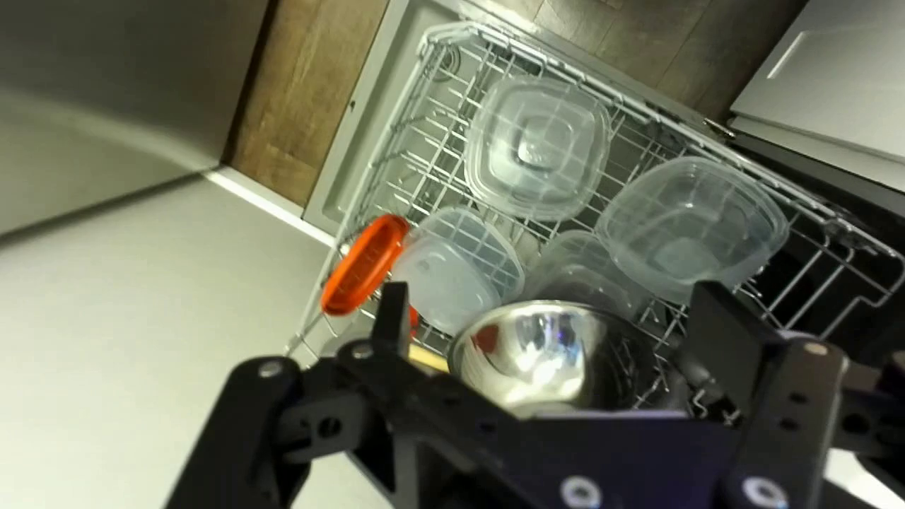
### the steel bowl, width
123 mm

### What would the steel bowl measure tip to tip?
268 mm

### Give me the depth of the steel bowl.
655 mm

